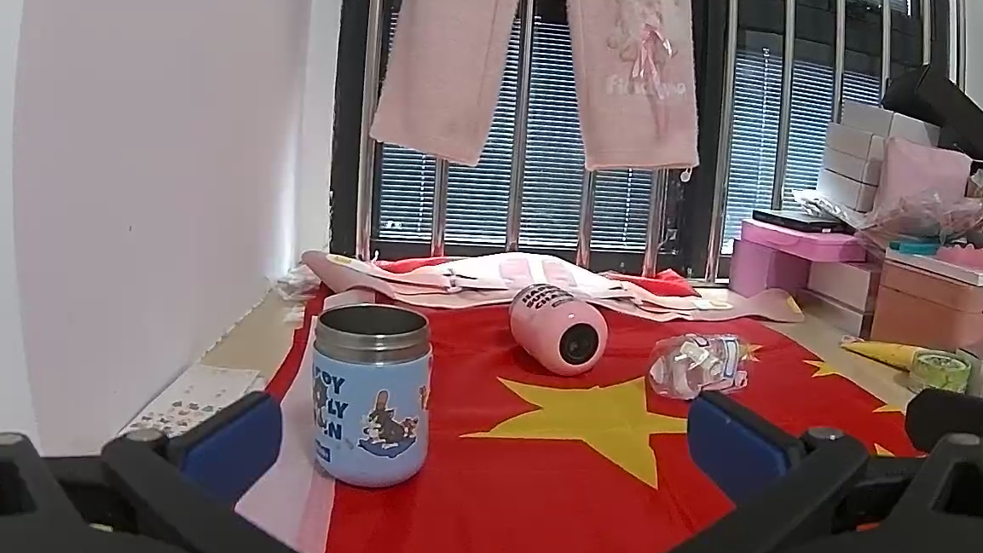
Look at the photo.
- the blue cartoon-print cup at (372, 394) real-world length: 123 millimeters
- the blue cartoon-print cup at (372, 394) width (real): 75 millimeters
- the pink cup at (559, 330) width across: 77 millimeters
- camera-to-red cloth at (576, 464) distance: 452 millimeters
